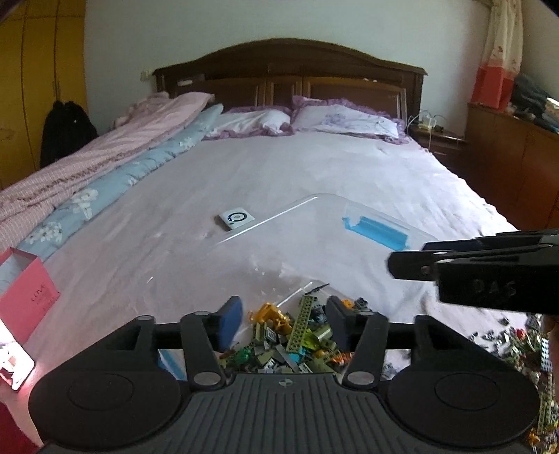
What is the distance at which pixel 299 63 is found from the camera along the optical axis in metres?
1.565

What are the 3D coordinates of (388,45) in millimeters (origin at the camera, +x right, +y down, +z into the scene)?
(760, -1436, 1424)

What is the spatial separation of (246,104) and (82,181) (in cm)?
136.5

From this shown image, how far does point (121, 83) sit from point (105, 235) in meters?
2.088

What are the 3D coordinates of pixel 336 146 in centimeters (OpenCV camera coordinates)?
(24.0, -44.7, 117.6)

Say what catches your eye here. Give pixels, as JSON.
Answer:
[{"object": "clear bin", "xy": [314, 206]}]

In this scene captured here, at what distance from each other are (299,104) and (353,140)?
0.559 m

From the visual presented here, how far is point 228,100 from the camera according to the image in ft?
5.485

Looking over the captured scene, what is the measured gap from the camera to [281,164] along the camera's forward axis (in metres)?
0.920

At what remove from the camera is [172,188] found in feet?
2.533

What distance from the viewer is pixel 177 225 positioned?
570 millimetres

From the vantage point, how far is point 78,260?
458mm

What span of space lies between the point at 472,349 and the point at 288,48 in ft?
6.604

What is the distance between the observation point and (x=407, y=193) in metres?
0.732

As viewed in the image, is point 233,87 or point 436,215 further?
point 233,87

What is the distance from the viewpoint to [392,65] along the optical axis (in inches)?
58.69

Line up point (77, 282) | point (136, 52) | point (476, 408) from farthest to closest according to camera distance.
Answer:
point (136, 52) > point (77, 282) > point (476, 408)

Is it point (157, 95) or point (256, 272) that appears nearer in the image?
point (256, 272)
